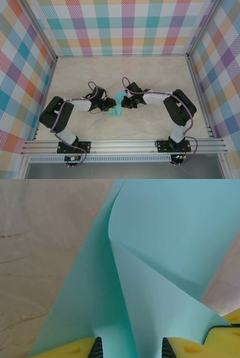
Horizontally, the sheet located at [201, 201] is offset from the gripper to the right.
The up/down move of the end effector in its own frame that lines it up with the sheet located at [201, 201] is 1.8 in up.
